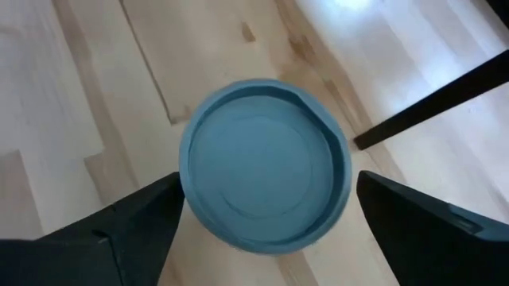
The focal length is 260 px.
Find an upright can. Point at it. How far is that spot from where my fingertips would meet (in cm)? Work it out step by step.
Where the fingertips would meet: at (278, 187), depth: about 10.9 cm
Upright can: at (264, 199), depth: about 9.4 cm
Forward = object depth - fingertip depth = 9.4 - 10.9 = -1.5 cm
Right of the fingertips: about -0.7 cm
Down from the fingertips: about 0.2 cm
Total distance = sqrt(forward^2 + right^2 + down^2) = sqrt((-1.5)^2 + (-0.7)^2 + 0.2^2) = 1.7 cm
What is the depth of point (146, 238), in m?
0.075
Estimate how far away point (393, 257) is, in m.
0.086
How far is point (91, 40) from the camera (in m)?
0.188
